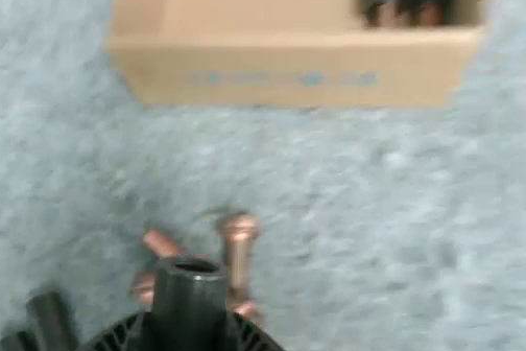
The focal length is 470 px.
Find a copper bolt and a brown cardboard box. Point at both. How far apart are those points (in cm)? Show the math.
Copper bolt: pixel (240, 231), depth ≈ 21.5 cm
Brown cardboard box: pixel (282, 46), depth ≈ 18.6 cm
Difference across the image ≈ 7.4 cm
Depth difference = 21.5 - 18.6 = 2.9 cm
Total distance = √(difference across the image² + depth difference²) = √(7.4² + 2.9²) = 7.9 cm
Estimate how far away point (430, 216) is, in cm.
20.7
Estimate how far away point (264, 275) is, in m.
0.220
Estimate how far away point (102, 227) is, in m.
0.248
